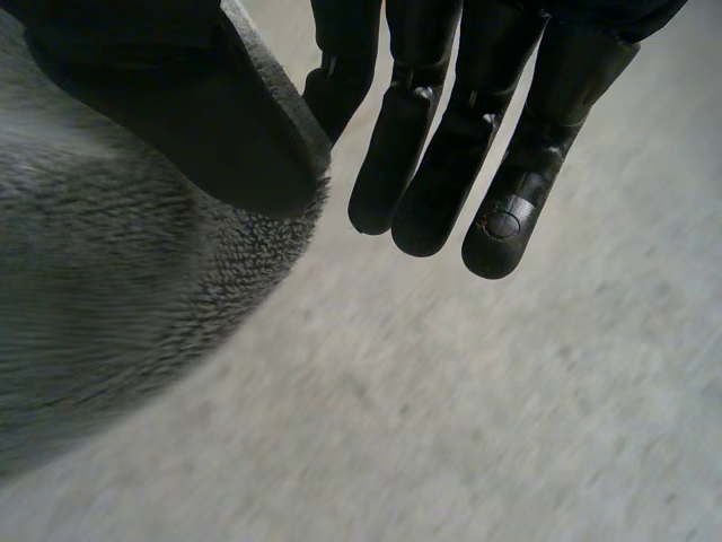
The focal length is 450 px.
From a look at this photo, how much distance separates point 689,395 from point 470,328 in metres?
0.355

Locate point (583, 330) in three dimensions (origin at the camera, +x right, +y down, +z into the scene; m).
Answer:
(0.338, 0.094, 0.660)

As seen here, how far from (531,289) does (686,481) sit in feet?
1.114

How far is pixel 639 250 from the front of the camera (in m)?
0.718

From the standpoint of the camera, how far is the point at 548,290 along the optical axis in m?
0.668

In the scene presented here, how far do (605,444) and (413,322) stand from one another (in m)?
0.320

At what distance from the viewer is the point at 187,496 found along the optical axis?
0.514 m

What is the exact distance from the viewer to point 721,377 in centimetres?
67.6

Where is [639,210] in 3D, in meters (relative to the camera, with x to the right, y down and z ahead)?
(0.475, -0.095, 0.742)

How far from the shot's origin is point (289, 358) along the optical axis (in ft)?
1.890

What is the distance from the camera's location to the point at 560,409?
620mm

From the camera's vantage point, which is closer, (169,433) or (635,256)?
(169,433)

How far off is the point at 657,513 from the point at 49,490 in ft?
2.519

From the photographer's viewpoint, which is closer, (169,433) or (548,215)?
(169,433)

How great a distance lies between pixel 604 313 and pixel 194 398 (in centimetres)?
59.8

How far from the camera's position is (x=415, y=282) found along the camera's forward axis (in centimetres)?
63.4

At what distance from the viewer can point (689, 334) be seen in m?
0.689

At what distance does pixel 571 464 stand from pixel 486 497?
0.431 feet

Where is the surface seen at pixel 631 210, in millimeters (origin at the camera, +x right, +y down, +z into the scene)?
(460, -95, 739)

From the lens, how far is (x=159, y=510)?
0.505 m
